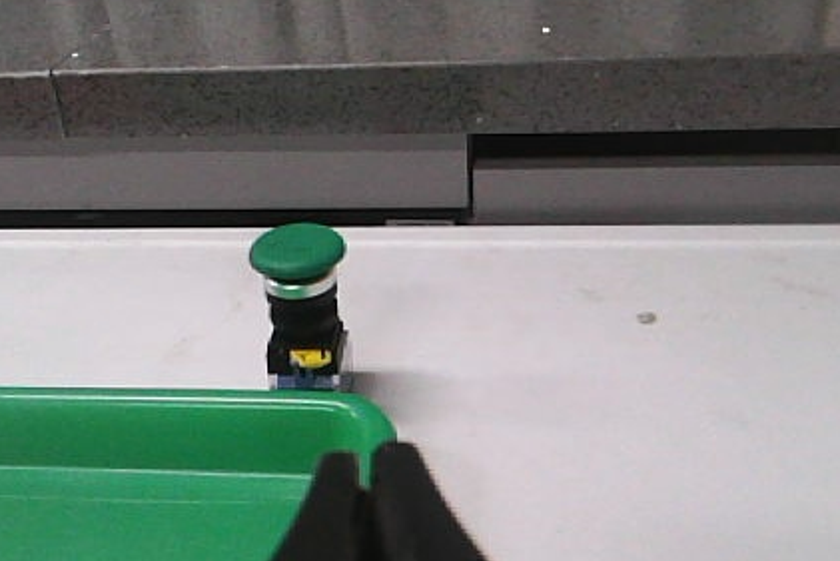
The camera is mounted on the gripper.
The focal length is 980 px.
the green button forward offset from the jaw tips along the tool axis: 0.26 metres
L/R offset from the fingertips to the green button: Left: 0.03 metres
